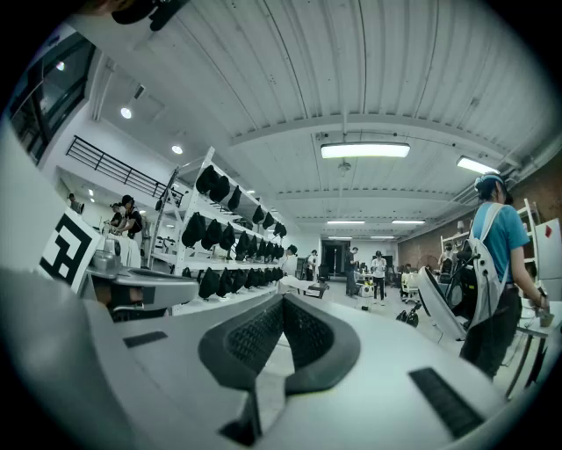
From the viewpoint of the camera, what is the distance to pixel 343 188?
3.02 m

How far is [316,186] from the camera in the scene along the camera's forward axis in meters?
3.15

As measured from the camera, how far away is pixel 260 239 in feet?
6.11

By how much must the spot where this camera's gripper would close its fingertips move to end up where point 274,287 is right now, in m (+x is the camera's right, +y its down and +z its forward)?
(-0.166, 1.070, 2.261)

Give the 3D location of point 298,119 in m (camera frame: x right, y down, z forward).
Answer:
(0.196, -1.474, 1.500)

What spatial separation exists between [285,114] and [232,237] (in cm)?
169.2

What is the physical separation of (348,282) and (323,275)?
129.6cm

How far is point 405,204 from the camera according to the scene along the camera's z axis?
3.12 metres

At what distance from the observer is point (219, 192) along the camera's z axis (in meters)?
1.08

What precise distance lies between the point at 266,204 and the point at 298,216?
2.15 meters

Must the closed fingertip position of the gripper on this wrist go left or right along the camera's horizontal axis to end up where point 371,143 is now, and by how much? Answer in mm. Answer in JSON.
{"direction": "right", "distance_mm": 1097}

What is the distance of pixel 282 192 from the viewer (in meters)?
3.60

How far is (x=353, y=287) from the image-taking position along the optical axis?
13.444ft

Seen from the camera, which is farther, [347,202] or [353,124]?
[347,202]

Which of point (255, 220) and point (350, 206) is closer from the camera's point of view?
point (255, 220)

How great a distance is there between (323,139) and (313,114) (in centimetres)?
44.4

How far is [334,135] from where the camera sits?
5.486ft

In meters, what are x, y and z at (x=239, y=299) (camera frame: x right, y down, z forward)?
(-0.490, 0.788, 1.329)

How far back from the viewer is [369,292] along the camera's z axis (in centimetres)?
393.4

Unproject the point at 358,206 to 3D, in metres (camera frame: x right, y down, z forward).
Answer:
(2.333, -0.681, 3.792)

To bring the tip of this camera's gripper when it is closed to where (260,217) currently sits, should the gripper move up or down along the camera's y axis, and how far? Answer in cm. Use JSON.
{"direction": "up", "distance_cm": 18.9}

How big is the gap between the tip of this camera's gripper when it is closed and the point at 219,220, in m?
1.16

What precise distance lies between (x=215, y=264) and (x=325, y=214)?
434.3cm

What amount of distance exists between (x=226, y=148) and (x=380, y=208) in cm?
450.4

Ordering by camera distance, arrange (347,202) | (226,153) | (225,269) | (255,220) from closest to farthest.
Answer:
(225,269), (255,220), (226,153), (347,202)

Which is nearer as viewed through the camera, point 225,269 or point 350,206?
point 225,269

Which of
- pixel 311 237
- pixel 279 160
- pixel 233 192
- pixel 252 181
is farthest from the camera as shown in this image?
pixel 311 237
